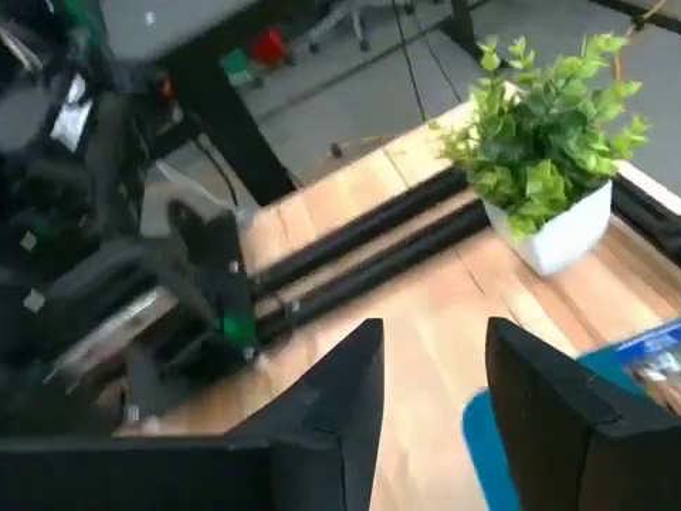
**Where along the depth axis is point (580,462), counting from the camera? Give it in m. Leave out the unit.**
0.058

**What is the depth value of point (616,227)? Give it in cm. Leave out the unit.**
32.9

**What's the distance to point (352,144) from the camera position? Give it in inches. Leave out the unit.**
76.6

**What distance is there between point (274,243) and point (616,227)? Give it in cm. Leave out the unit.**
31.9

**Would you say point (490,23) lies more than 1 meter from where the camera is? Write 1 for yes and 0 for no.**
1

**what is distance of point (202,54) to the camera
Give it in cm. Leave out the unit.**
63.6

